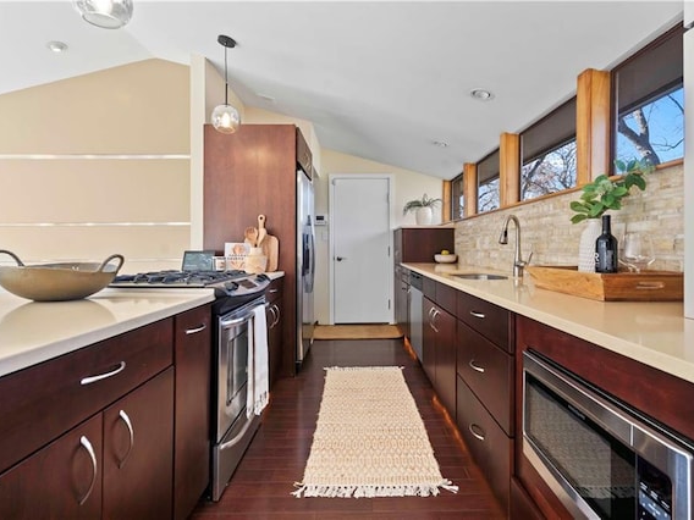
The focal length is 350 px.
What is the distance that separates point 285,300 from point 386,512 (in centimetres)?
193

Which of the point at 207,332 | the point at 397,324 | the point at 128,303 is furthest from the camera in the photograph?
the point at 397,324

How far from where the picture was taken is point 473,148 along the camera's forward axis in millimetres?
3395

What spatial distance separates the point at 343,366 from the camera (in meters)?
3.27

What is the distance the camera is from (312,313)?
3899 millimetres

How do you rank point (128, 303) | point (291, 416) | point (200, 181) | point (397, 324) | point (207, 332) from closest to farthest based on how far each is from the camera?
point (128, 303) → point (207, 332) → point (291, 416) → point (200, 181) → point (397, 324)

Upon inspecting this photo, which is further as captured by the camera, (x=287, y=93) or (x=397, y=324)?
(x=397, y=324)

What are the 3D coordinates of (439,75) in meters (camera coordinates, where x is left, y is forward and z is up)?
(-0.63, 2.34, 1.25)

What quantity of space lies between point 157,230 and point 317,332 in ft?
7.45

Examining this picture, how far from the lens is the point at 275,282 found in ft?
9.34

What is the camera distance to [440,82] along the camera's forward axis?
7.95 ft

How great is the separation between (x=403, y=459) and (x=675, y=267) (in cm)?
146

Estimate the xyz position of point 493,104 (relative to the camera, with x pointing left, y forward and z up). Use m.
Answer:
(-1.05, 2.45, 1.11)

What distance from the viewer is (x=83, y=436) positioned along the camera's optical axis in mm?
821

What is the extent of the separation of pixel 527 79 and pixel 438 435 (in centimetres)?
216

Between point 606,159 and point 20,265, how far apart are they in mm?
2474

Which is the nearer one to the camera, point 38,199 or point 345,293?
point 38,199

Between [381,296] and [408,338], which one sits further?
[381,296]

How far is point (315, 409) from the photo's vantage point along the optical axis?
94.3 inches

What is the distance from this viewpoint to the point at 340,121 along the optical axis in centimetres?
389

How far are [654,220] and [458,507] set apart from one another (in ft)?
4.64

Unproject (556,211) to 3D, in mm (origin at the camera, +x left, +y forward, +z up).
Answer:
(-1263, 2052, 290)

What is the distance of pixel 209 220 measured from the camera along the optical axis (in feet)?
10.2
